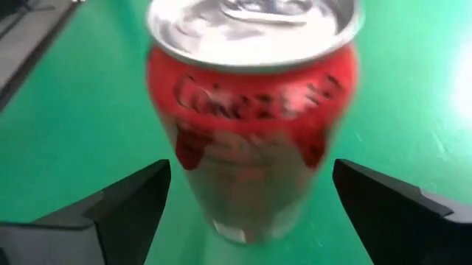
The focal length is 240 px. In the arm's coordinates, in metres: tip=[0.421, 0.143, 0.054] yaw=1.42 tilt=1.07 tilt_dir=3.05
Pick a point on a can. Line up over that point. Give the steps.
Can: pixel (253, 73)
Spot straight below the gripper: (257, 172)
Offset right in the picture ≈ 0.000 m
Offset up in the picture ≈ -0.019 m (as if seen from straight overhead; perspective puts the point's pixel above the landing spot)
Picture right, in the arm's axes = (cos(yaw), sin(yaw)) = (cos(1.42), sin(1.42)) = (0.150, 0.989)
Picture up, in the arm's axes = (-sin(yaw), cos(yaw)) = (-0.989, 0.150)
Move = offset right * picture right + offset up * picture up = 0.000 * (0.150, 0.989) + (-0.019) * (-0.989, 0.150) = (0.019, -0.003) m
New position = tip + move = (0.421, 0.143) + (0.019, -0.003) = (0.440, 0.140) m
Length of the move = sqrt(0.019^2 + (-0.003)^2) = 0.019 m
Lined up before moving (within 0.02 m)? 0.019 < 0.02, so yes
